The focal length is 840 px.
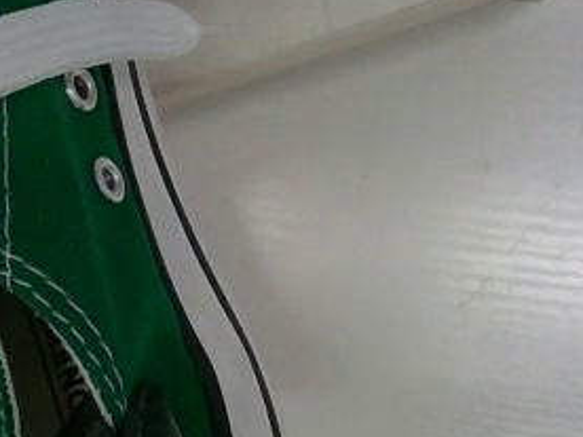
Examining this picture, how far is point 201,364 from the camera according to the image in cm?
14.2

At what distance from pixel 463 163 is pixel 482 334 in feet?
0.179

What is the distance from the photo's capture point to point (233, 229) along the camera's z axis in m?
0.278

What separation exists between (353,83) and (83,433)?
0.192 m

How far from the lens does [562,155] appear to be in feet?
0.916

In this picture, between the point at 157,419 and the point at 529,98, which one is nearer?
the point at 157,419

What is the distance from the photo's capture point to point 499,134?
28.0 cm

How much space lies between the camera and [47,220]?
0.407 feet

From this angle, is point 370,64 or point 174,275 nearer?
point 174,275

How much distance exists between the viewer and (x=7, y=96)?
0.410 feet

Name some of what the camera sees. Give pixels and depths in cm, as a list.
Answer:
- green sneaker [24,144]: 12.5 cm

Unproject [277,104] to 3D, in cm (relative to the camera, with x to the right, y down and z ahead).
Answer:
(-0.5, -3.7, 28.2)

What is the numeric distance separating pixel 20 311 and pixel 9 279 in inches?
1.01

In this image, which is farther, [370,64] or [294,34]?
[370,64]

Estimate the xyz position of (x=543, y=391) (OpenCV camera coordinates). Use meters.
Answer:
(0.078, 0.055, 0.272)

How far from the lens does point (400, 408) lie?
0.272 m

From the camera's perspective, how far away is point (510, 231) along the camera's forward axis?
0.277 meters
